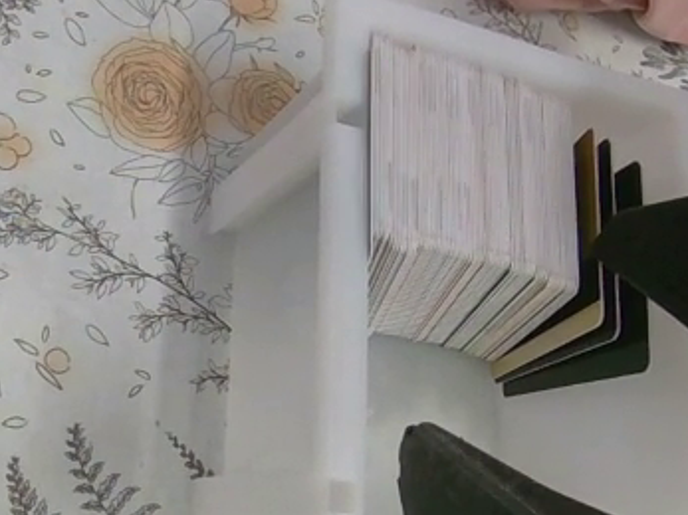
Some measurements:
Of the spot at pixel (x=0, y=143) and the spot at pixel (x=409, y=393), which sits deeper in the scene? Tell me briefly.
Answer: Looks like the spot at pixel (x=409, y=393).
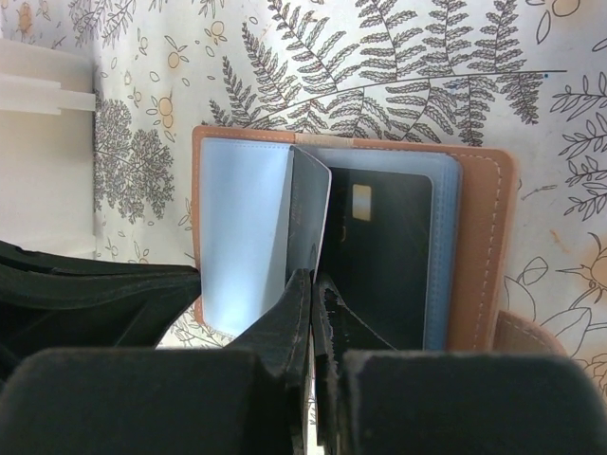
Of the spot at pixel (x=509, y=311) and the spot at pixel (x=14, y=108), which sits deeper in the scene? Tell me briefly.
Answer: Looks like the spot at pixel (x=14, y=108).
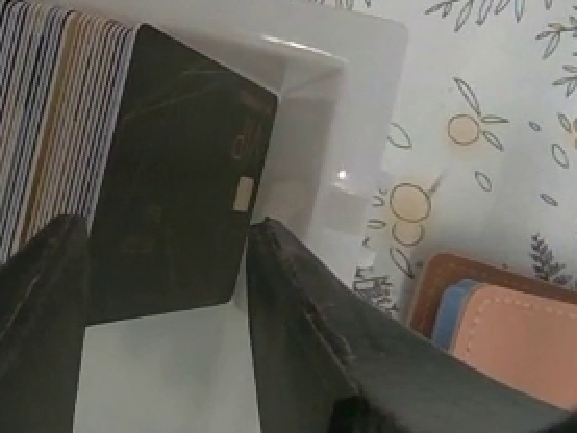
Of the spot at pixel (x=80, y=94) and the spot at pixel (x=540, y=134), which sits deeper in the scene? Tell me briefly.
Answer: Looks like the spot at pixel (x=540, y=134).
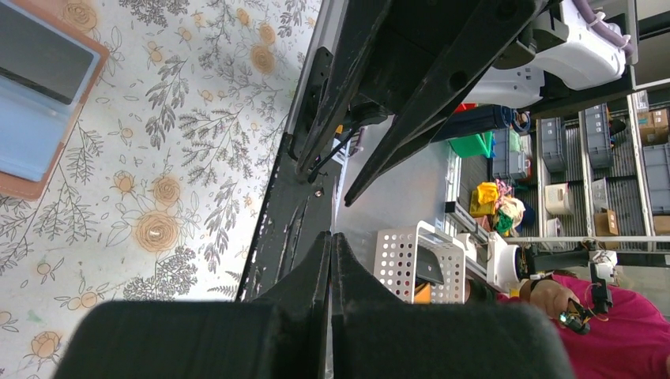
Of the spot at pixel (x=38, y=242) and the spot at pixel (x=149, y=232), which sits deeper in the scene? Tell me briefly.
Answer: Looks like the spot at pixel (x=149, y=232).
